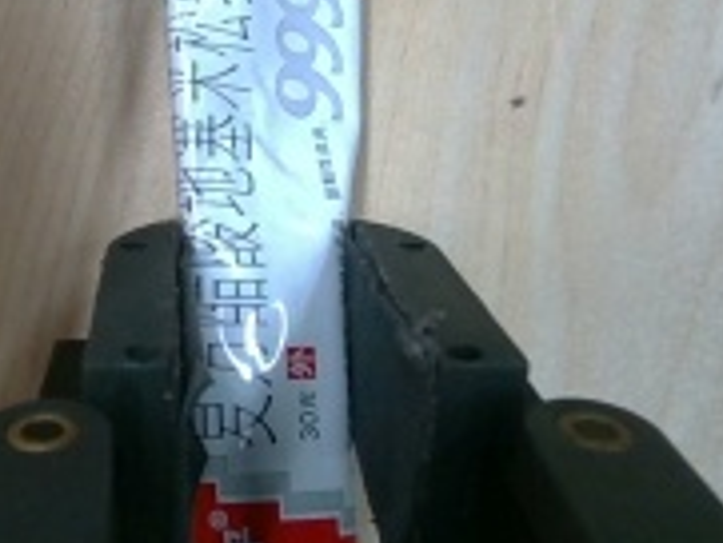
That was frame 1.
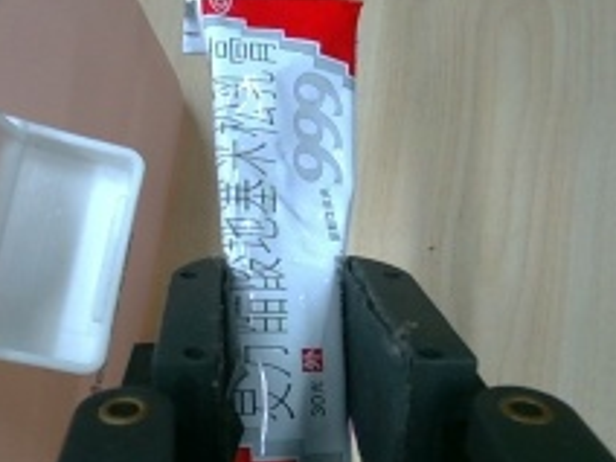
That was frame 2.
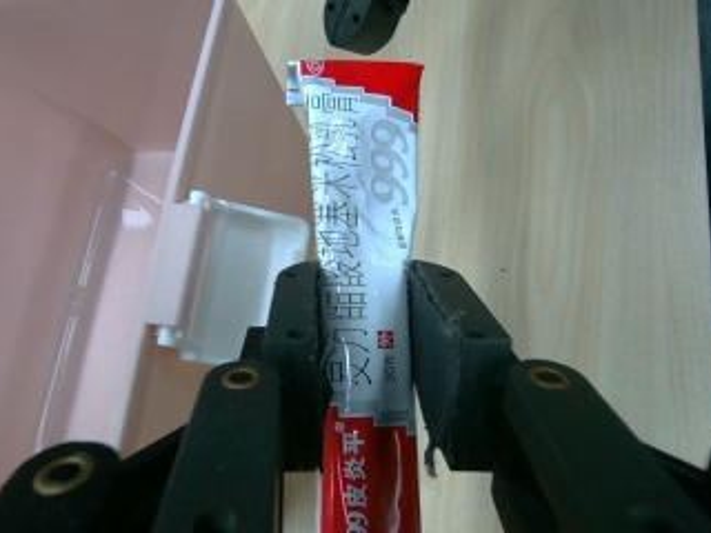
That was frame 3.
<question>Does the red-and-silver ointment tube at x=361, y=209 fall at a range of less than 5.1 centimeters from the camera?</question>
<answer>Nope.</answer>
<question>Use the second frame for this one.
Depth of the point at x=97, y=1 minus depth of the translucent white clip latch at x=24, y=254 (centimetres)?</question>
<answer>5.2 centimeters.</answer>
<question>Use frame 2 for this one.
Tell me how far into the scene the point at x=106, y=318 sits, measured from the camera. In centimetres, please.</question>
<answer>11.6 centimeters.</answer>
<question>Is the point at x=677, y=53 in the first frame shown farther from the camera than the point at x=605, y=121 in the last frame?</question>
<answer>Nope.</answer>
